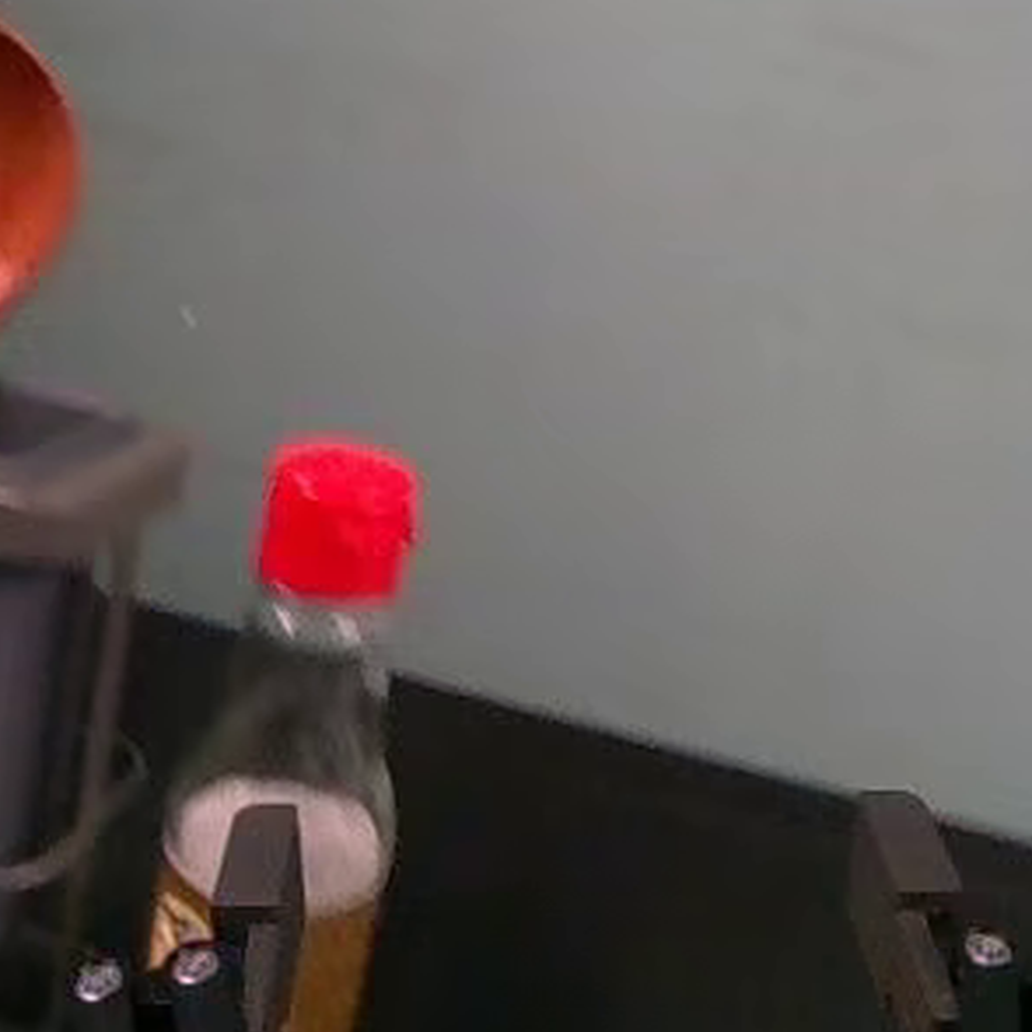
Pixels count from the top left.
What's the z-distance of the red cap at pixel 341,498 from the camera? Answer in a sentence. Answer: The camera is 25.5 centimetres from the red cap at pixel 341,498.
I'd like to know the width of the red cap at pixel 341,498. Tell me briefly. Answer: About 2.8 centimetres.
